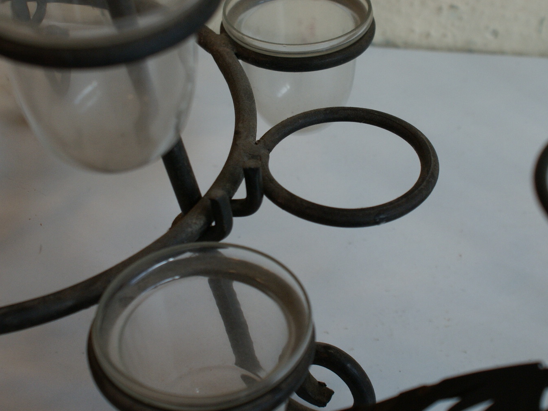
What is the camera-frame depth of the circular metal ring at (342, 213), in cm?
37.2
